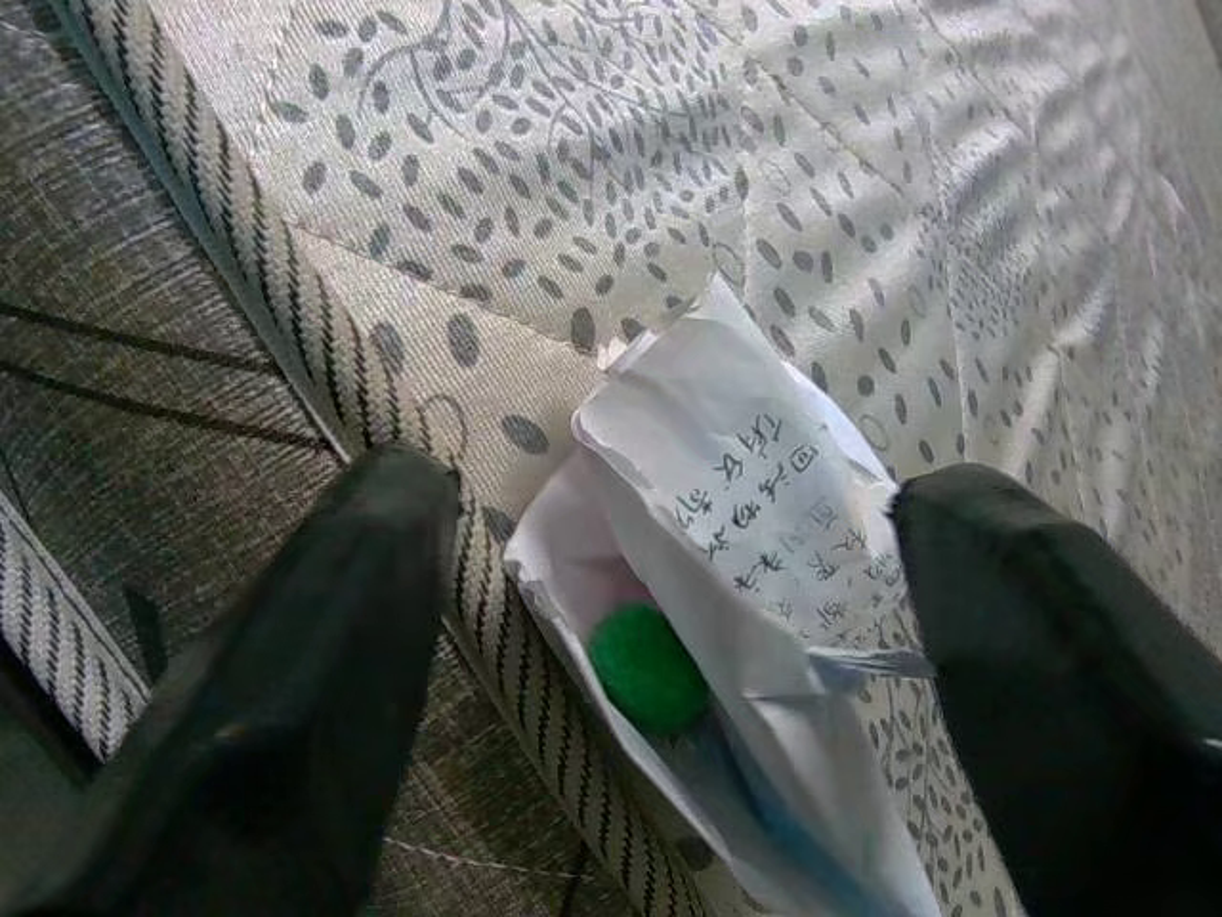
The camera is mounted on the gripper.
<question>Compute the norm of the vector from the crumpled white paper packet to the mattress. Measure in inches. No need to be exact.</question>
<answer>6</answer>
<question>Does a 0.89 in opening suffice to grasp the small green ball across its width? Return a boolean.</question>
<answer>True</answer>
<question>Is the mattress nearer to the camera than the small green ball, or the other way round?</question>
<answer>small green ball</answer>
